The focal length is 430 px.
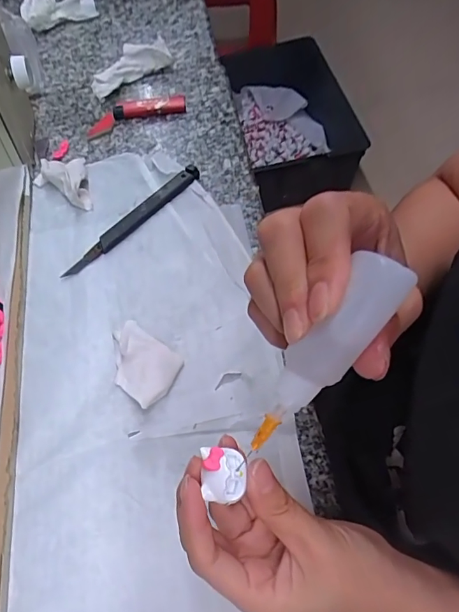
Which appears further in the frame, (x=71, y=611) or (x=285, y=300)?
(x=71, y=611)

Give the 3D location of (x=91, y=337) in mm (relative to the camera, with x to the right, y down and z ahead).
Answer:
(-116, 27, 345)

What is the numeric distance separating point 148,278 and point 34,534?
227 mm

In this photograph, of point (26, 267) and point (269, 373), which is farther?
point (26, 267)

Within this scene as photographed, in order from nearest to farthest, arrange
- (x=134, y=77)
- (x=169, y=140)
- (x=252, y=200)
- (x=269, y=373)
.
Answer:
(x=269, y=373)
(x=252, y=200)
(x=169, y=140)
(x=134, y=77)

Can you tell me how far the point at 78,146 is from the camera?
49.4 cm

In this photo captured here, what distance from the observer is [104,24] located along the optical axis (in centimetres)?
66.9

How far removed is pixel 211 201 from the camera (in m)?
0.443

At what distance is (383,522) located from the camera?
0.311 metres

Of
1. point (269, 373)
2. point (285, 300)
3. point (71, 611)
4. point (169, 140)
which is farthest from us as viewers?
point (169, 140)

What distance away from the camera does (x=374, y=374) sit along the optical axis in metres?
0.172

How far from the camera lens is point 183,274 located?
38.9cm

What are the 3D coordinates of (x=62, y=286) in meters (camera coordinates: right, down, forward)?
(-0.150, -0.015, 0.373)

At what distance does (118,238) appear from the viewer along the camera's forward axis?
0.404 meters

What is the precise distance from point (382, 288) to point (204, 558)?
131mm

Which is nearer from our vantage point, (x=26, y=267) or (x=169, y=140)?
(x=26, y=267)

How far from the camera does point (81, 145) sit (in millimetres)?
499

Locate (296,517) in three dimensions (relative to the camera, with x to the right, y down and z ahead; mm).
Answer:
(30, 97, 190)

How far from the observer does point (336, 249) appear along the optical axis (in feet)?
0.569

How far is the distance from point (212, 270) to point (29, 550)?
0.864 feet

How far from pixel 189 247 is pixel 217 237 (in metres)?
0.027

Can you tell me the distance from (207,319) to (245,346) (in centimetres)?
4.0

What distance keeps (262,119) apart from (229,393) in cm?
196.6
